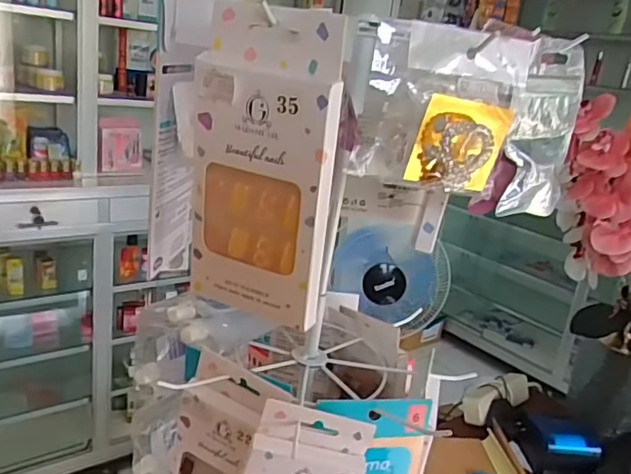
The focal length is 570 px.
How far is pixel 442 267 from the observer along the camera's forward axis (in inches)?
70.46

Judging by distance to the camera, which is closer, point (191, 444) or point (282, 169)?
point (282, 169)

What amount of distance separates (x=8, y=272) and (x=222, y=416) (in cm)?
149.9

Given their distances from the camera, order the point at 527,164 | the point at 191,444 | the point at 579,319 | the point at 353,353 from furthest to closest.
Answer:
the point at 579,319 > the point at 353,353 > the point at 191,444 > the point at 527,164

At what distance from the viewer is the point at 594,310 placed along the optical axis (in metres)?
1.05

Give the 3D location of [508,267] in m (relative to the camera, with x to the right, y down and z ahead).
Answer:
(0.952, 0.150, 2.829)

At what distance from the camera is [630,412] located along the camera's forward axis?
3.506 feet

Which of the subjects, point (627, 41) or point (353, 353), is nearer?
point (353, 353)

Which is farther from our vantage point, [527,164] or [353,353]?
[353,353]

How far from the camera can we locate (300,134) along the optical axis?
24.5 cm

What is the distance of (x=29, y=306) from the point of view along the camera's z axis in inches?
66.02

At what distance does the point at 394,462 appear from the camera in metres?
0.38

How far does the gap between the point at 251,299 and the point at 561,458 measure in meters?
0.92

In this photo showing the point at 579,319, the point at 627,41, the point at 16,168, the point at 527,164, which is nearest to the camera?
the point at 527,164

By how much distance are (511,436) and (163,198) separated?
0.96 metres

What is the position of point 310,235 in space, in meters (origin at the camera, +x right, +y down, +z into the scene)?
(-0.002, -0.001, 0.259)

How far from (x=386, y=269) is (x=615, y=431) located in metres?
0.81

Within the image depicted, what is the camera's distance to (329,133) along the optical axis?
9.60 inches

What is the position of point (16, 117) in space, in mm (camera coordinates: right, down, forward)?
(-862, -343, 1650)

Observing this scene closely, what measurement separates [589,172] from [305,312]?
2.817 feet

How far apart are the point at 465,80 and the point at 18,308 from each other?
5.607 ft

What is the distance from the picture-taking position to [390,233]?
1.81 metres

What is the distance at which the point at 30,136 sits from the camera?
1.67m
